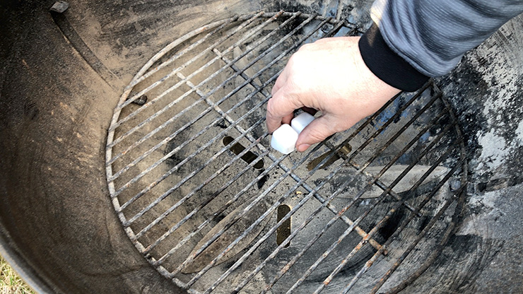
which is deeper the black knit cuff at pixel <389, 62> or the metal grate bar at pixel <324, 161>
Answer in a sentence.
Ranking the black knit cuff at pixel <389, 62> and the metal grate bar at pixel <324, 161> by depth, the farther comes out as the metal grate bar.

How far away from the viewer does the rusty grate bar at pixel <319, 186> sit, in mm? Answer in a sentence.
The range from the camera to the rusty grate bar at pixel <319, 186> is 626 millimetres.

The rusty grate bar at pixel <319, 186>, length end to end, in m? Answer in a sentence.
Measured along its longest side, the rusty grate bar at pixel <319, 186> is about 0.36 metres.

